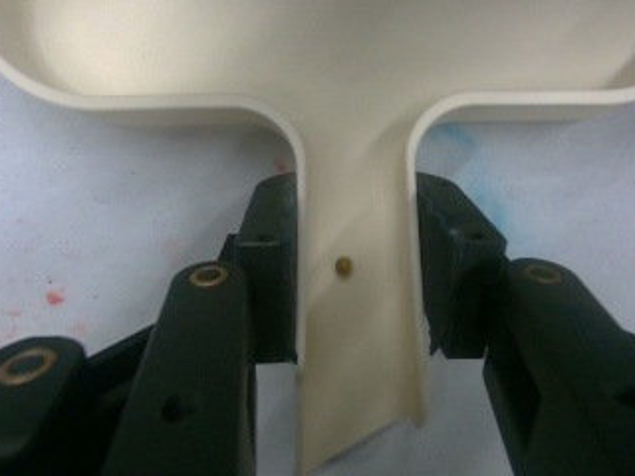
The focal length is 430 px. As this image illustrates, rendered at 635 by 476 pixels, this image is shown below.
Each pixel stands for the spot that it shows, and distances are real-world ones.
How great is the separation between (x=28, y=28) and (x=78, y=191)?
0.040 m

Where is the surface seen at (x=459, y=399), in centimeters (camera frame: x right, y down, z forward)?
(3.7, 4.2, 11.0)

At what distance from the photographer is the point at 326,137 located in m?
0.103

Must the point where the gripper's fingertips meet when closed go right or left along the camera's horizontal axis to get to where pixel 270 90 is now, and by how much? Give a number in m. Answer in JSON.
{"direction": "left", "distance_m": 0.019}

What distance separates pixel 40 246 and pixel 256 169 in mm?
62

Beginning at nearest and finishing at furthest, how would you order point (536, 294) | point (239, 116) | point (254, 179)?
point (536, 294), point (239, 116), point (254, 179)

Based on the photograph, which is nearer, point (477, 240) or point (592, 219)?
point (477, 240)

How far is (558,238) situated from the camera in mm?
111

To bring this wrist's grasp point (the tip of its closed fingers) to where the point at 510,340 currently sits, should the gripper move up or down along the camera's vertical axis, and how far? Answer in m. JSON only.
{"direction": "down", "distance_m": 0.020}

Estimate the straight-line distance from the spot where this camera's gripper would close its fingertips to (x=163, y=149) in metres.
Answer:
0.054

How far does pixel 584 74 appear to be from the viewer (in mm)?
101

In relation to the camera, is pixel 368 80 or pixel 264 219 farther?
pixel 368 80

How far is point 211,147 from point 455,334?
79 mm

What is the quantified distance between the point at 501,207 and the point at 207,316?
0.087 m

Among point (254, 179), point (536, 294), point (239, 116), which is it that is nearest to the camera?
point (536, 294)

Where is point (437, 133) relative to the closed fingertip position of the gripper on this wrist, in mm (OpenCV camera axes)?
(23, -22, 1)

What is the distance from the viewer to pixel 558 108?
3.51 inches

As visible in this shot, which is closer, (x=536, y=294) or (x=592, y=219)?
(x=536, y=294)

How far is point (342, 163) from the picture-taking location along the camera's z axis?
102 mm

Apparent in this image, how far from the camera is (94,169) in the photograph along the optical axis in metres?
0.117

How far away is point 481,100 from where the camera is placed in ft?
0.284

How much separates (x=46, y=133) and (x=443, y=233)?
10.9 centimetres

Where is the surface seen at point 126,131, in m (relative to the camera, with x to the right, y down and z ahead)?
(-0.052, -0.029, 0.117)

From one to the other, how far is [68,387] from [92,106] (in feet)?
0.206

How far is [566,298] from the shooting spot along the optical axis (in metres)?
0.060

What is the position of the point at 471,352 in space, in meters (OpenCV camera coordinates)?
(0.027, 0.020, 0.074)

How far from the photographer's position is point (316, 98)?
10.4 cm
